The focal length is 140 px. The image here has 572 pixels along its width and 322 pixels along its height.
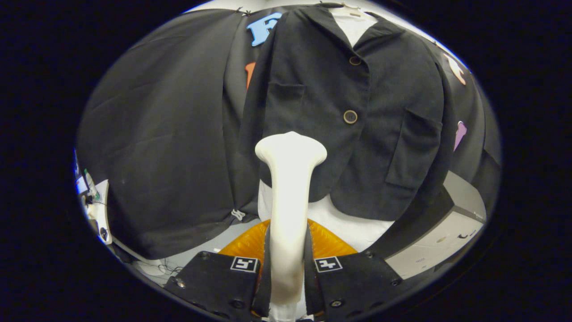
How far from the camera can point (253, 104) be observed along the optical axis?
0.290 metres

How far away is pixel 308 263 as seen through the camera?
0.069 m

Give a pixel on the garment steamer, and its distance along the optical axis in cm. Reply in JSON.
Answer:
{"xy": [289, 196], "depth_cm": 12.4}

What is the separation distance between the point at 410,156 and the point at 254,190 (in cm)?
117.7

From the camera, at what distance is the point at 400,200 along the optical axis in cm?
20.4

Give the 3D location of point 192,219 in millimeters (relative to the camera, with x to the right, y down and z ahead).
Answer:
(-753, 498, 839)

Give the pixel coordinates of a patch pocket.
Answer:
(413, 152)

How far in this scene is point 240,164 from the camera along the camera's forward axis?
3.310 ft

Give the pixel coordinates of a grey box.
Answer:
(447, 237)

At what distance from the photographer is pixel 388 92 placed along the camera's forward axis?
0.167m

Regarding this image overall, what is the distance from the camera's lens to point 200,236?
0.877 metres

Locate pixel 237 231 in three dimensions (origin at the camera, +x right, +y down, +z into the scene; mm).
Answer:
(-464, 695, 1073)

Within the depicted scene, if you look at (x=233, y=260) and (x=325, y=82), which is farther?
(x=325, y=82)

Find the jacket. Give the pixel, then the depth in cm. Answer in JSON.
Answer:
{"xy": [348, 116], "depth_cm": 20.9}

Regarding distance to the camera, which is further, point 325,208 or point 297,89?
point 325,208

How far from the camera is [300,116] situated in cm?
24.1

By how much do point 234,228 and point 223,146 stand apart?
33.15 inches

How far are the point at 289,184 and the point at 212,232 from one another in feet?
4.093

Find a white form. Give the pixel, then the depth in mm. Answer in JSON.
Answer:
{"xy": [353, 223], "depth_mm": 255}

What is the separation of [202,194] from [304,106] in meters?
0.964

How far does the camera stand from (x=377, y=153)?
0.209 m

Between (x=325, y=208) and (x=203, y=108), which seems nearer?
(x=325, y=208)
